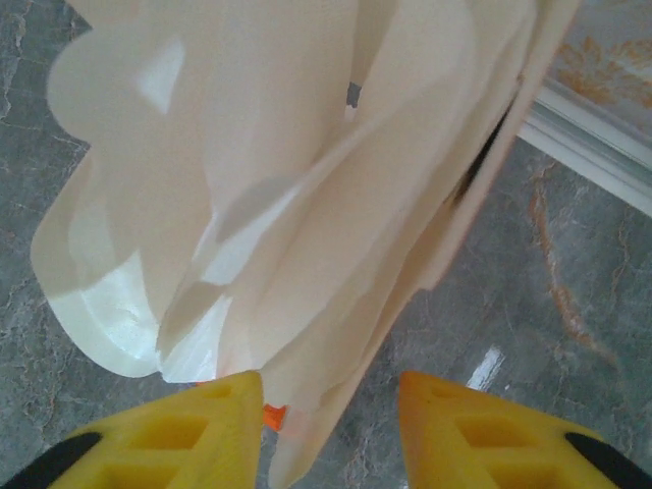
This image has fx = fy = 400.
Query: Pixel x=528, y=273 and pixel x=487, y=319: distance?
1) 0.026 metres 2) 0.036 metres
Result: 1
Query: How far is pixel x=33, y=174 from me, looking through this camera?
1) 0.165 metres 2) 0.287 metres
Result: 1
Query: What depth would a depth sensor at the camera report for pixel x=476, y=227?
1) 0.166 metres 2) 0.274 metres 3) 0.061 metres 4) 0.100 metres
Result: 1
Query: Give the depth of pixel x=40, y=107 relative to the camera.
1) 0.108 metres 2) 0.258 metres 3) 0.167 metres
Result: 3
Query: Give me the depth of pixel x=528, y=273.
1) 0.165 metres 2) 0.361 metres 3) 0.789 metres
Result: 1
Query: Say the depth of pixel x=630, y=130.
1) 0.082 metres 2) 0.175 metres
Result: 2
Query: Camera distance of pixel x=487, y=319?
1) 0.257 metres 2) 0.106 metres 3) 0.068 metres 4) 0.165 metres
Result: 4
